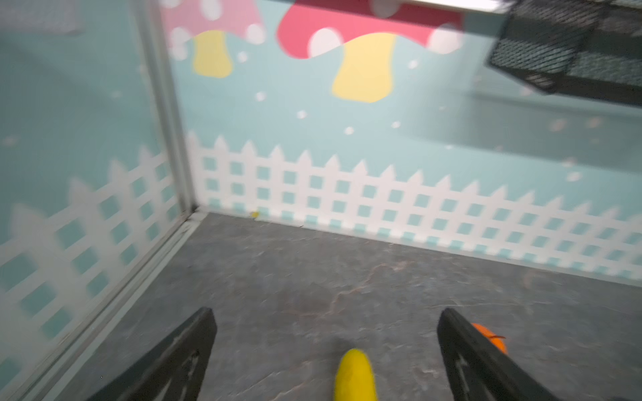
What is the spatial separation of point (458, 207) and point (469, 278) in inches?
5.50

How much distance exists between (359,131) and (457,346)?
392mm

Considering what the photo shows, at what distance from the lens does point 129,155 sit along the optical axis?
0.380 m

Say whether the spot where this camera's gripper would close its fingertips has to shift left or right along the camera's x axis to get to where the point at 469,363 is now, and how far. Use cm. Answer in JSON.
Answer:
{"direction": "right", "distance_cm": 4.9}

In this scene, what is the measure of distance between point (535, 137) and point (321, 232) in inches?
17.50

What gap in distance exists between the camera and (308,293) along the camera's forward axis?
378 mm

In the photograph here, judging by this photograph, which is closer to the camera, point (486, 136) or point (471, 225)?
point (486, 136)

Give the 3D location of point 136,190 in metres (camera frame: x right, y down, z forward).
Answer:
(-0.338, -0.006, 0.403)

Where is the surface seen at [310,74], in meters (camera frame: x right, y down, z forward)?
(-0.025, -0.196, 0.395)

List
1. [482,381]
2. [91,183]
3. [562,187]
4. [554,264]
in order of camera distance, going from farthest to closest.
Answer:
[554,264] > [562,187] > [91,183] > [482,381]

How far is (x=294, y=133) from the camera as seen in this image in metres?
0.448

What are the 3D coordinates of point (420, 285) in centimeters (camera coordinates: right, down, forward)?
(18.1, 16.1, 42.4)

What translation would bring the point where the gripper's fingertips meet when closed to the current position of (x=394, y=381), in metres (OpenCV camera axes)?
(0.092, 0.180, 0.200)

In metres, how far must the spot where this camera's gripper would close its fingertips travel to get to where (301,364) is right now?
0.258

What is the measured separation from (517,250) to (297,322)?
55.1 centimetres

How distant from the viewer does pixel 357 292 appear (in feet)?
1.283

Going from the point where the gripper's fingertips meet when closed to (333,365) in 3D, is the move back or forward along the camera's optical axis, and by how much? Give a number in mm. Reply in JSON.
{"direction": "forward", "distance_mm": 205}

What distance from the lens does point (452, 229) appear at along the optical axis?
0.530 metres

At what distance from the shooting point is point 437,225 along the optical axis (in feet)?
1.734

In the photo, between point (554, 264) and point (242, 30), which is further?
point (554, 264)

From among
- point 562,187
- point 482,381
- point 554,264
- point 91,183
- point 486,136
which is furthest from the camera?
point 554,264

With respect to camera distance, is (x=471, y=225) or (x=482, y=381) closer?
(x=482, y=381)

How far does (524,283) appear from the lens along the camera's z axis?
464 mm

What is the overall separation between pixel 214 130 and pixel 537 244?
76.9cm

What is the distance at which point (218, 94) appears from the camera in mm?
423

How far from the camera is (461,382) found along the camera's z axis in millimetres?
80

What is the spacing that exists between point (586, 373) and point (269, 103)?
650 mm
